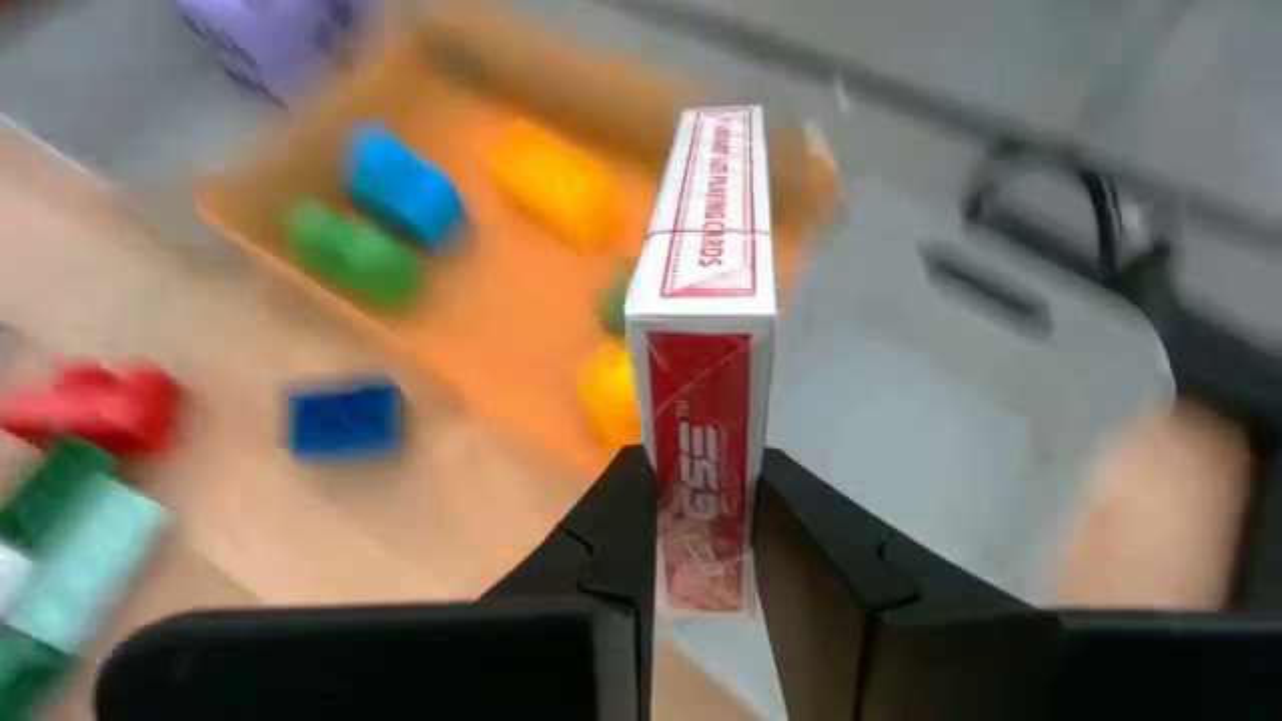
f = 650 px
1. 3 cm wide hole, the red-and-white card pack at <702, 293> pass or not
yes
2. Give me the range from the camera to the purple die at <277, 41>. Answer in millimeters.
roughly 347 mm
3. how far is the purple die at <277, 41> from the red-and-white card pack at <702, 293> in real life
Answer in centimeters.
roughly 37.4 cm
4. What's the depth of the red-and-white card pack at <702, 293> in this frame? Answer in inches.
roughly 3.2 in
